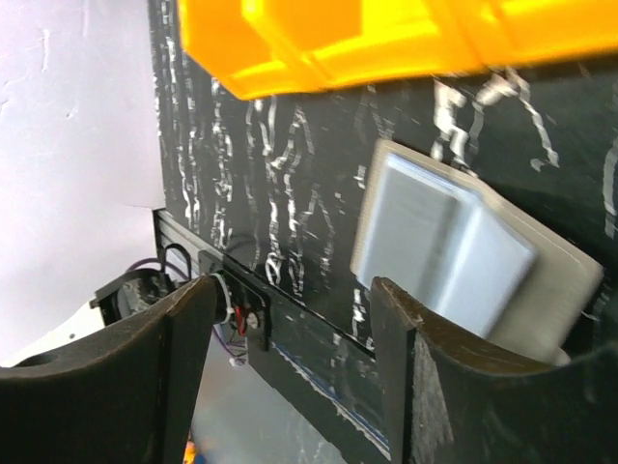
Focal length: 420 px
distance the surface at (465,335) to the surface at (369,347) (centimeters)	24.5
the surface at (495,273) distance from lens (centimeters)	19.3
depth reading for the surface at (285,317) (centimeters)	43.5
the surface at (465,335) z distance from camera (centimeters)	9.0
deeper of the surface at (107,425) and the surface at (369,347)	surface at (369,347)
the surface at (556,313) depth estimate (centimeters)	17.2
